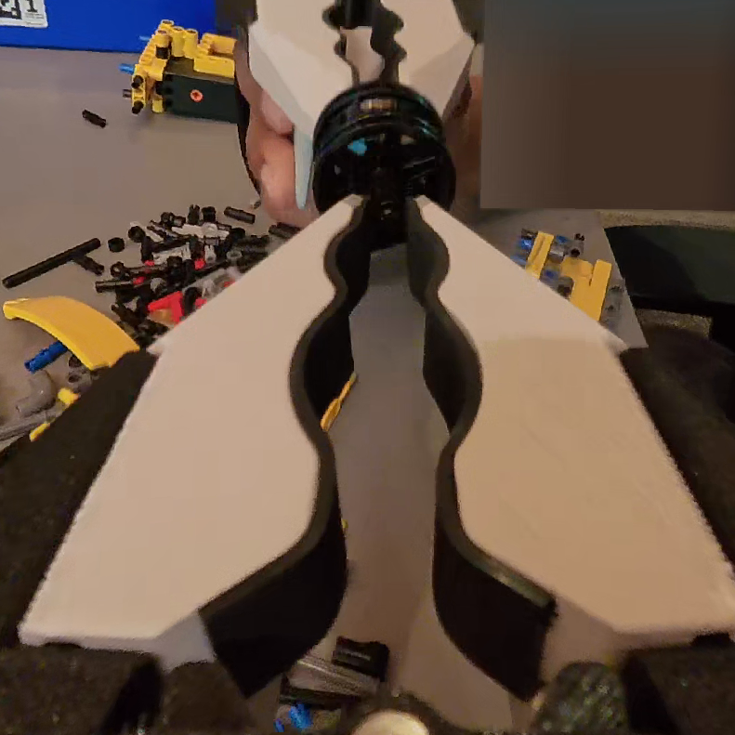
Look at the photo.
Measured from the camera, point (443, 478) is 8cm away.
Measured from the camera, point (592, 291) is 36cm away.
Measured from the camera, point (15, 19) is 48cm away.
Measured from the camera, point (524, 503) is 8cm away.
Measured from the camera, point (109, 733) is 6cm away.
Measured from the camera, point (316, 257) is 11cm away.
